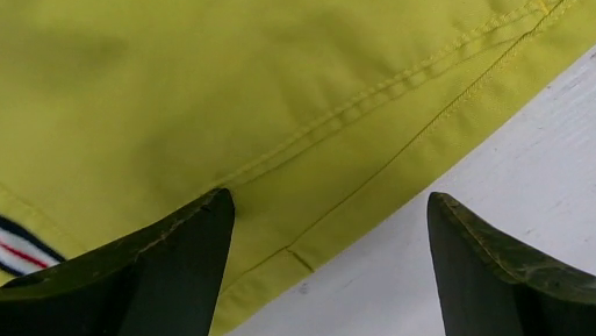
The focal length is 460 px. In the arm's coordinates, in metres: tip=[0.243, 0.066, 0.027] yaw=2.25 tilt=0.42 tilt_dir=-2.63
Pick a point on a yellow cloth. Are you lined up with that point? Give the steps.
Yellow cloth: at (300, 40)
Going straight down, the gripper lands at: (327, 194)
Error right in the picture ≈ -0.007 m
Error up in the picture ≈ 0.052 m
Picture right, in the arm's axes = (cos(yaw), sin(yaw)) = (cos(2.25), sin(2.25)) = (-0.628, 0.778)
Picture up, in the arm's axes = (-sin(yaw), cos(yaw)) = (-0.778, -0.628)
Move = error right · picture right + error up · picture up = -0.007 · (-0.628, 0.778) + 0.052 · (-0.778, -0.628) = (-0.036, -0.038) m
Target = tip + move = (0.243, 0.066) + (-0.036, -0.038) = (0.207, 0.028) m
Distance to move = √((-0.036)² + (-0.038)²) = 0.052 m
Lined up (within 0.02 m)? 0.052 ≥ 0.02, so no
